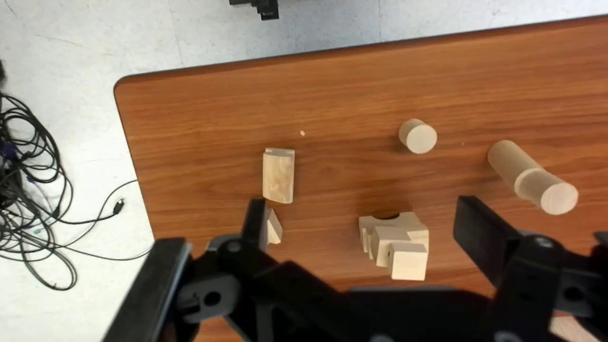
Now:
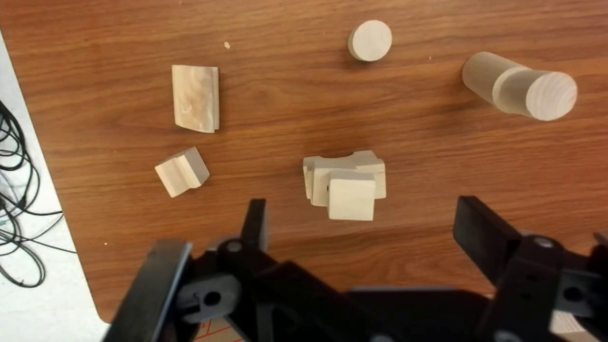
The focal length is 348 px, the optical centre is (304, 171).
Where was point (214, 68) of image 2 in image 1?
[292, 151]
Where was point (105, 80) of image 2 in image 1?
[203, 158]
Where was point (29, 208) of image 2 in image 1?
[63, 217]
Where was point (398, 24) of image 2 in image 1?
[438, 119]
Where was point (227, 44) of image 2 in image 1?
[302, 133]
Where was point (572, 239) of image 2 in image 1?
hidden
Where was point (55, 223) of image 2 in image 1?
[87, 232]
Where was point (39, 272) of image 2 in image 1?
[71, 276]
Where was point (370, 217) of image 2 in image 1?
[423, 278]
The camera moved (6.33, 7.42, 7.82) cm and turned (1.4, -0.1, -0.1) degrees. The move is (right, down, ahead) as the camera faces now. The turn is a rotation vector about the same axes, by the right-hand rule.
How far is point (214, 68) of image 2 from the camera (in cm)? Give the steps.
In image 1: (292, 151)
Lens distortion: small
Without the rotation = (292, 151) rotated by (-1.4, 0.1, 0.1) degrees = (293, 160)
Shift in y = 160 - 68 = 92 px
Pixels from centre = 160 - 171 = -11 px
Depth = (focal length * move down - pixels from centre * move ahead) / shift = (348 * 7.42 - (-11) * 7.82) / 92 = (2582.16 - (-86.02)) / 92 = 2668.18 / 92 = 29.0 cm
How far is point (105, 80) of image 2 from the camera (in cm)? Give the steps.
In image 1: (203, 158)
Lens distortion: small
Without the rotation = (203, 158) rotated by (-1.4, 0.1, 0.1) degrees = (204, 166)
Shift in x = 204 - 105 = 99 px
Pixels from centre = 204 - 304 = -100 px
Depth = (focal length * move right - pixels from centre * move ahead) / shift = (348 * 6.33 - (-100) * 7.82) / 99 = (2202.84 - (-782)) / 99 = 2984.84 / 99 = 30.1 cm
